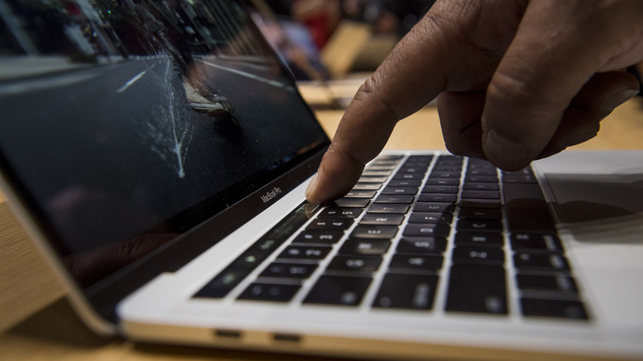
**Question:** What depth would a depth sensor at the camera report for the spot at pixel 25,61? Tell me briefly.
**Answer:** I'd estimate 19.1 cm.

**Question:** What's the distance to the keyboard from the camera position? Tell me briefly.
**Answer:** Depth: 19.5 cm.

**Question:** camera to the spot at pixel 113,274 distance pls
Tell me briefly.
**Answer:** Looks like 18.4 cm.

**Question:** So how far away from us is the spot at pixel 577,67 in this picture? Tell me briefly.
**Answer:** Depth: 19.7 cm.

